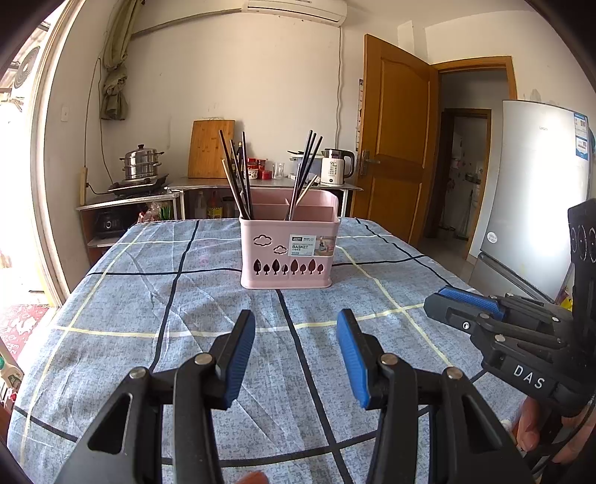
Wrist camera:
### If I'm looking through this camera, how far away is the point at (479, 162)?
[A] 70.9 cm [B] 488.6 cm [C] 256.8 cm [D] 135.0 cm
C

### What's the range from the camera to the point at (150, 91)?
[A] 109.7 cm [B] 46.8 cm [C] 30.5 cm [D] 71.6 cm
A

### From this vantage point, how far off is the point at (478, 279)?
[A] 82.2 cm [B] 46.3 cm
A

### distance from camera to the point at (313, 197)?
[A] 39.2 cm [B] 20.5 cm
A

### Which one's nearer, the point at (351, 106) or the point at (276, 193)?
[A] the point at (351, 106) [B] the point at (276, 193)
B

